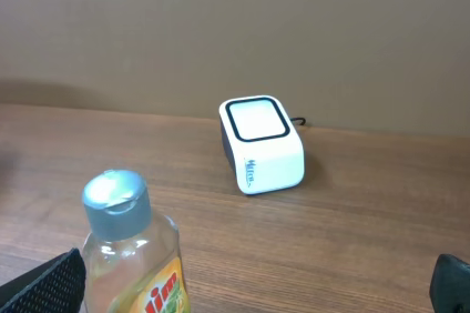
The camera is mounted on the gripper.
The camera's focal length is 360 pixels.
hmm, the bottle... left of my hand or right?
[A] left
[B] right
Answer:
[A] left
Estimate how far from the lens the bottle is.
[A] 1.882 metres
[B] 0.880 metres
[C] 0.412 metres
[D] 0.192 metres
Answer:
[D] 0.192 metres
